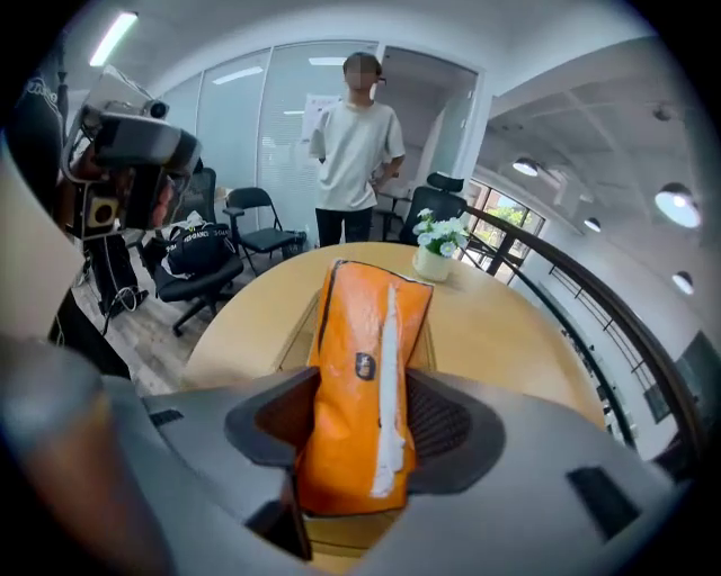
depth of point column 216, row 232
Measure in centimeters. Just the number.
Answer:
67.7
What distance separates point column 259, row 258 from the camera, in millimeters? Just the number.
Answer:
1618
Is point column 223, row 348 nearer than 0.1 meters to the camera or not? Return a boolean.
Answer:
false
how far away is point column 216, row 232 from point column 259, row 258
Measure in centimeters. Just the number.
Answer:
100.3
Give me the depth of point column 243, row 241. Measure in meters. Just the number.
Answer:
1.013
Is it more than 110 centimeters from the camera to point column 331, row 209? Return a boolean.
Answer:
false
